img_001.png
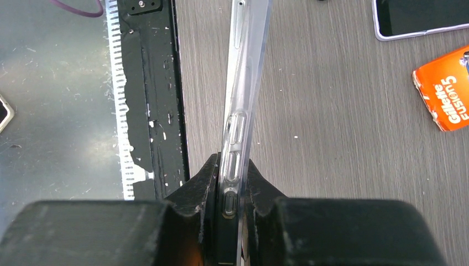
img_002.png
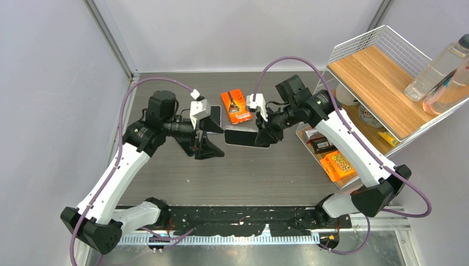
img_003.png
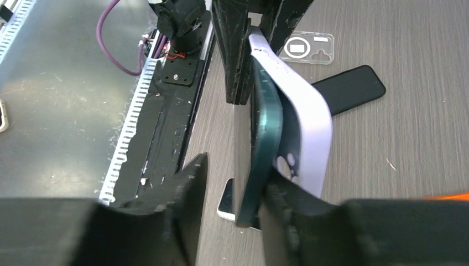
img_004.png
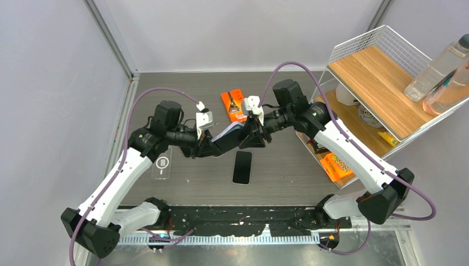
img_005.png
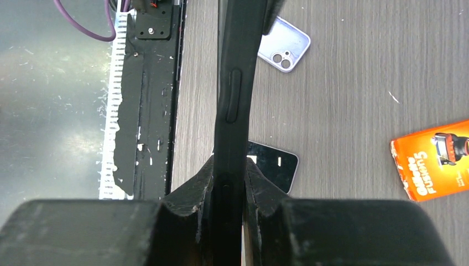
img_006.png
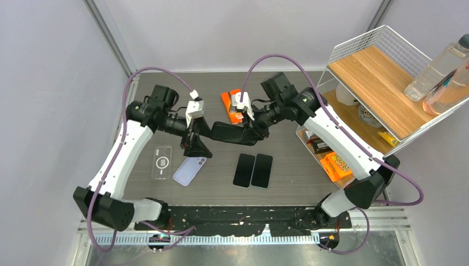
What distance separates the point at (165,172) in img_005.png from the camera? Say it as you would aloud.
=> Forty-three centimetres
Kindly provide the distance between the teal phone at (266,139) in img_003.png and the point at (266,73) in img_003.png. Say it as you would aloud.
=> Four centimetres
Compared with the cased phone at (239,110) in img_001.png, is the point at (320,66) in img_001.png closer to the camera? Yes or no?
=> No
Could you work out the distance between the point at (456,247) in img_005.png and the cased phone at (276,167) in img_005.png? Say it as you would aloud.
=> Thirty centimetres
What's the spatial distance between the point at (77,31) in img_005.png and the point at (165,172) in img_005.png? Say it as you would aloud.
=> Thirty-four centimetres
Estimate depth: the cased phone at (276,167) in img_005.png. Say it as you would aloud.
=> Forty-one centimetres
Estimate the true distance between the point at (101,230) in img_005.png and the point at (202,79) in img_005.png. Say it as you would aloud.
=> Forty-three centimetres
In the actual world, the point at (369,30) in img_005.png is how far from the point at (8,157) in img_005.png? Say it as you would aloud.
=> Seventy-two centimetres
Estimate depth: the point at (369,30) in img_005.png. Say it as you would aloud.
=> Forty-one centimetres
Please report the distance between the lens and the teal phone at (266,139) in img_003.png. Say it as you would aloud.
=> Nine centimetres
